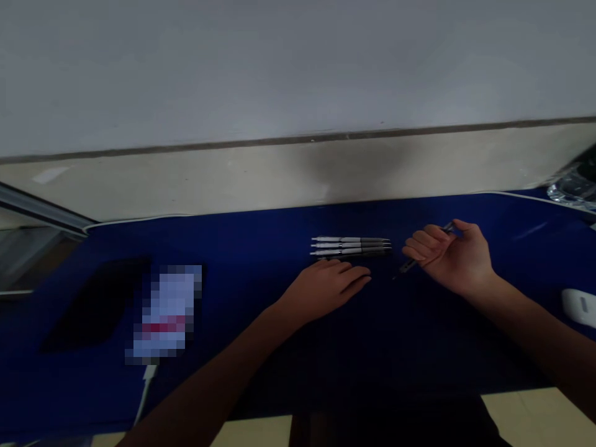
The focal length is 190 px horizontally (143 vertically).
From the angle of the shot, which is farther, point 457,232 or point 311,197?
point 311,197

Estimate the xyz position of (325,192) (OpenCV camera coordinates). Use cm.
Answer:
(6.0, -8.8, 41.2)

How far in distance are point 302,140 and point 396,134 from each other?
148 millimetres

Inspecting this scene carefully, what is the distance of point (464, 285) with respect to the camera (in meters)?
0.194

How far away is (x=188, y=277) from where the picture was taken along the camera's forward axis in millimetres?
405

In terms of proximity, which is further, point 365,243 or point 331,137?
point 365,243

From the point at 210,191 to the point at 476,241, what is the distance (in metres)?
0.478

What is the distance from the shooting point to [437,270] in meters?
0.225

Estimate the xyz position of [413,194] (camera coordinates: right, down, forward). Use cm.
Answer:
(25.4, -8.7, 38.2)

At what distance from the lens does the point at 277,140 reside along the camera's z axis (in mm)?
316

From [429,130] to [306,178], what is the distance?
24.1cm

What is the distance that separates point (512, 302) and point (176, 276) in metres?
0.508

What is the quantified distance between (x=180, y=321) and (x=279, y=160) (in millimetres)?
374

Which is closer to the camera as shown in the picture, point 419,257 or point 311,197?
point 419,257

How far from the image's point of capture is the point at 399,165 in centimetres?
34.4

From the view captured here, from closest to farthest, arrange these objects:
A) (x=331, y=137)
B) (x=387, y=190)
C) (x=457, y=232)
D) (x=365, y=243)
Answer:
(x=457, y=232)
(x=331, y=137)
(x=365, y=243)
(x=387, y=190)

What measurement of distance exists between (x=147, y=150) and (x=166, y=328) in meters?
0.356

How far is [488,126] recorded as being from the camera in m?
0.239

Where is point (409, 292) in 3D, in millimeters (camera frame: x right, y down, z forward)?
(170, 140, 268)

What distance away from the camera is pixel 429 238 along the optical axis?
0.232m

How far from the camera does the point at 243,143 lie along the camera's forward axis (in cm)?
32.7

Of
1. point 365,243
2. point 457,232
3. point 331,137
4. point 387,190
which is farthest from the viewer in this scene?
point 387,190

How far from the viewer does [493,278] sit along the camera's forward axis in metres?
0.182
